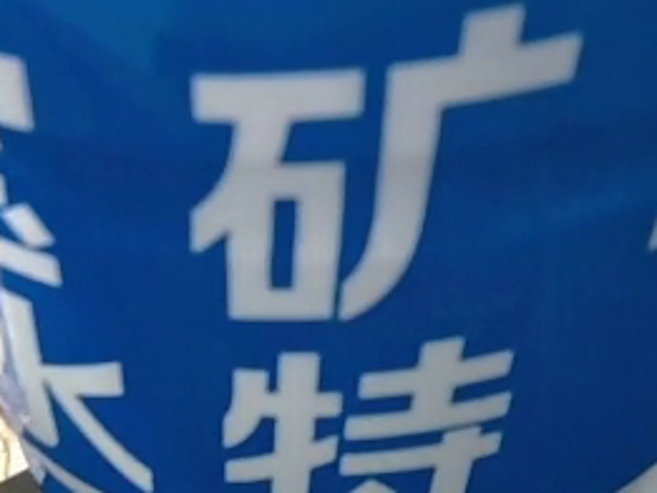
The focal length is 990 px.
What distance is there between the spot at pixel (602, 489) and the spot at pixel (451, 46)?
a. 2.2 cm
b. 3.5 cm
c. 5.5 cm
b. 3.5 cm

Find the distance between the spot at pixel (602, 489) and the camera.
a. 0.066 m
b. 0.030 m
a. 0.066 m

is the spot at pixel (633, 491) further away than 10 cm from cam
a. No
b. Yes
a. No

